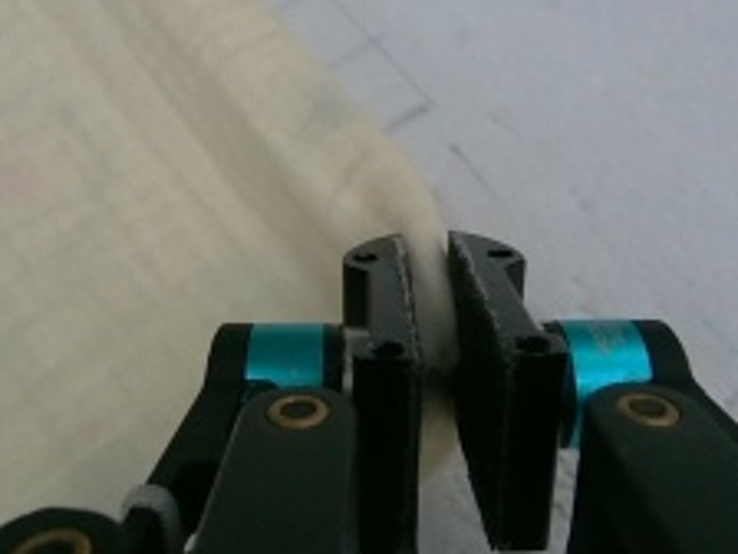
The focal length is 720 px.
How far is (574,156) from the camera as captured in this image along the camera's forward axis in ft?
0.452

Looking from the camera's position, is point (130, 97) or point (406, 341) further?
point (130, 97)

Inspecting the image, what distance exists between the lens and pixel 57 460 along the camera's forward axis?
0.118 m

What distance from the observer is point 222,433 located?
73mm

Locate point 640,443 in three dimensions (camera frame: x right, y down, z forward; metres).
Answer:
(0.025, 0.015, 0.065)

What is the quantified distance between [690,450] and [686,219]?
0.079m

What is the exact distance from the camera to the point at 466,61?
14.8 centimetres

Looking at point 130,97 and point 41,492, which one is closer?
point 41,492

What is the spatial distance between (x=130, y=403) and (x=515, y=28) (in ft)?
0.351

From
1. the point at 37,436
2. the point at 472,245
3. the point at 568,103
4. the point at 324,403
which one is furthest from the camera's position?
the point at 568,103

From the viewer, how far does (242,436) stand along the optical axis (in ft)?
0.213

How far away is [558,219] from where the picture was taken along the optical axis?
5.22 inches

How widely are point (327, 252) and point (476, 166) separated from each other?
4.0 cm

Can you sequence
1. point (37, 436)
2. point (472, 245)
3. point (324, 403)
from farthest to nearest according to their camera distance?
point (37, 436)
point (472, 245)
point (324, 403)

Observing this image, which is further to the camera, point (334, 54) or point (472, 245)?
point (334, 54)

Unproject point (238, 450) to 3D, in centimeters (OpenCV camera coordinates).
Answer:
(-1.1, 1.5, 6.3)

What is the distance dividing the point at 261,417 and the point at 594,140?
98mm

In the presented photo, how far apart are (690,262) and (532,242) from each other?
1.10 inches

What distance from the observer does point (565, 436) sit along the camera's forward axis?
0.258ft

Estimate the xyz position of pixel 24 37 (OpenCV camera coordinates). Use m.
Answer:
(-0.075, -0.052, 0.153)

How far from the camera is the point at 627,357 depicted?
0.259 ft

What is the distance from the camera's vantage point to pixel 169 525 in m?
0.064

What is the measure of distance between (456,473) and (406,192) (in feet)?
0.149
